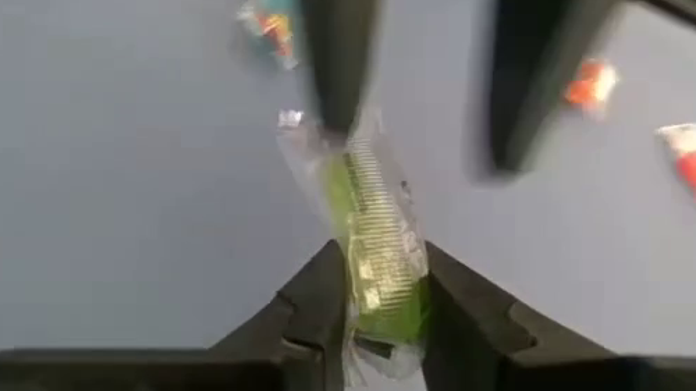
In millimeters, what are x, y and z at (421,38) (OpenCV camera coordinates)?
(44, -95, 270)

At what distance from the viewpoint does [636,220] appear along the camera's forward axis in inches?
10.82

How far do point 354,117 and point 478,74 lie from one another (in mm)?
216

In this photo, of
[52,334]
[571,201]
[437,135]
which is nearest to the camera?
[52,334]

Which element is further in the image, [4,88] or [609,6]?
[4,88]

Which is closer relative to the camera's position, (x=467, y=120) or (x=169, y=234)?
(x=169, y=234)

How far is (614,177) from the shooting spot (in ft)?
0.937

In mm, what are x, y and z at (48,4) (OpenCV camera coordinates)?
(-124, -79, 179)

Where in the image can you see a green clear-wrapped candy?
(365, 209)

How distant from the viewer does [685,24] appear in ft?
1.481

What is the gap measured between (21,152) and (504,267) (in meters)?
0.202

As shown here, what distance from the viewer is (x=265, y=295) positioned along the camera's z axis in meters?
0.163

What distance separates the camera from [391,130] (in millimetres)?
225

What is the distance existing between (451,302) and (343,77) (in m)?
0.044

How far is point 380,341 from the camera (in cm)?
9.0

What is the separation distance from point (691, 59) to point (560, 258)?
324 millimetres

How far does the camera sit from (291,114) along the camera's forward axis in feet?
0.671

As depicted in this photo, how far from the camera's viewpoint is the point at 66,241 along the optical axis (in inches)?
5.70
